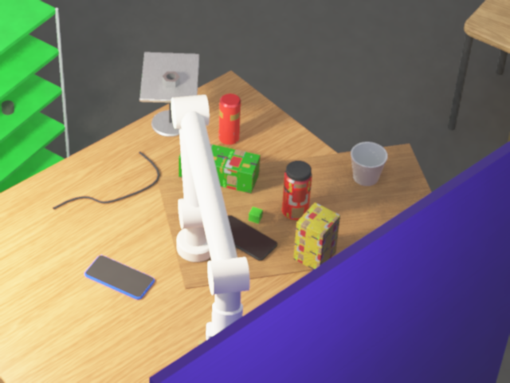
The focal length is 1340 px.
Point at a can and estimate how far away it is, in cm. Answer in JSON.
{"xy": [229, 119], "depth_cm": 334.7}
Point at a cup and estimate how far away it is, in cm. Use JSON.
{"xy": [367, 163], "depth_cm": 335.8}
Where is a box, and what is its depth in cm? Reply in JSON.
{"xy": [316, 236], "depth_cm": 304.5}
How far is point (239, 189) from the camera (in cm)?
329.1
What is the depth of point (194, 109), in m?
2.96
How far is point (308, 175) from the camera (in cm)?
313.8
